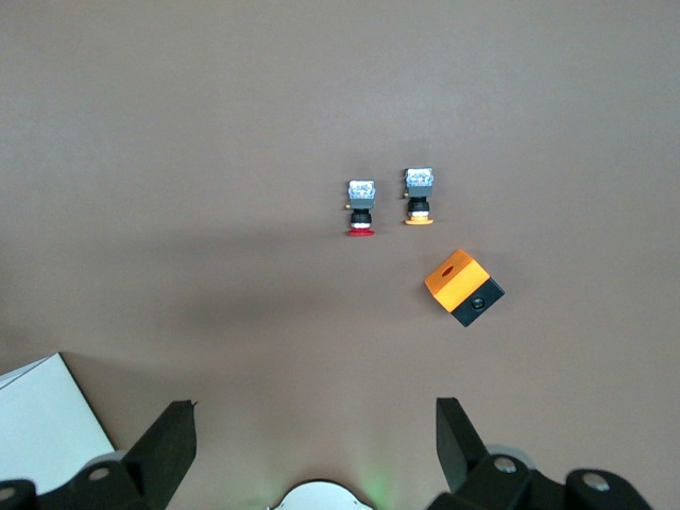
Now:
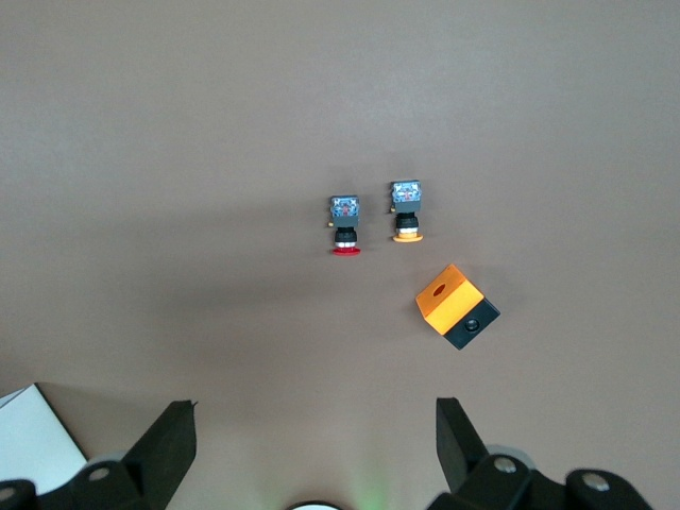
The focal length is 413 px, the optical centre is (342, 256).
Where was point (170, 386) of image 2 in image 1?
[187, 359]
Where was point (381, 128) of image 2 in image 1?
[398, 118]
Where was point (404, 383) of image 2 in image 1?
[411, 363]
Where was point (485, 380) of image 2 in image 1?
[488, 363]
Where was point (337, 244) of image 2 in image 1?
[353, 225]
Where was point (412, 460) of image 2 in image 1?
[417, 441]
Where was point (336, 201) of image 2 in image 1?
[353, 184]
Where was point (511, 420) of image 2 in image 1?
[513, 404]
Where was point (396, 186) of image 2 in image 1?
[410, 172]
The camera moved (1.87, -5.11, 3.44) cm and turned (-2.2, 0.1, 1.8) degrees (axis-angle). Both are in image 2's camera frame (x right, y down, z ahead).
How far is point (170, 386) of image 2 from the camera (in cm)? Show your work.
Match in image 1: (187, 359)
Lens distortion: small
With the camera's turn undone = (187, 359) rotated by (2.2, -0.1, -1.8) degrees = (191, 347)
Disparity in y = 347 - 386 = -39 px
Pixels from centre = 347 - 256 = 91 px
Depth = (focal length * move down - pixels from centre * move ahead) / disparity = (413 * (-5.11) - 91 * 3.44) / (-39) = (-2110.43 - 313.04) / (-39) = -2423.47 / (-39) = 62.1 cm
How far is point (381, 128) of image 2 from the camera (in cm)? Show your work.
Match in image 1: (398, 118)
Lens distortion: small
With the camera's turn undone = (398, 118) rotated by (2.2, -0.1, -1.8) degrees = (393, 98)
Disparity in y = 98 - 128 = -30 px
Pixels from centre = 98 - 256 = -158 px
Depth = (focal length * move down - pixels from centre * move ahead) / disparity = (413 * (-5.11) - (-158) * 3.44) / (-30) = (-2110.43 - (-543.52)) / (-30) = -1566.91 / (-30) = 52.2 cm
